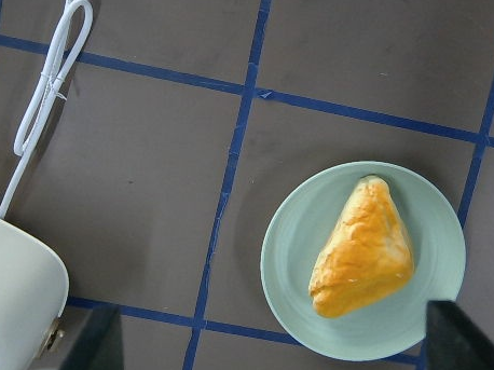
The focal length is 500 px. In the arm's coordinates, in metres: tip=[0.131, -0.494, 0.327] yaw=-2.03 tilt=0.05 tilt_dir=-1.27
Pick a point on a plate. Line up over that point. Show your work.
Plate: pixel (285, 262)
Where the gripper would land: (235, 172)
Gap right in the picture ≈ 0.048 m
Gap up in the picture ≈ -0.089 m
Picture right, in the arm's axes = (cos(yaw), sin(yaw)) = (cos(-2.03), sin(-2.03)) = (-0.443, -0.896)
Picture up, in the arm's axes = (-sin(yaw), cos(yaw)) = (0.896, -0.443)
Move = gap right * picture right + gap up * picture up = 0.048 * (-0.443, -0.896) + (-0.089) * (0.896, -0.443) = (-0.101, -0.004) m
New position = tip + move = (0.131, -0.494) + (-0.101, -0.004) = (0.030, -0.498) m
Distance to move = sqrt((-0.101)^2 + (-0.004)^2) = 0.101 m
Lined up already (within 0.02 m)? 0.101 >= 0.02, so no
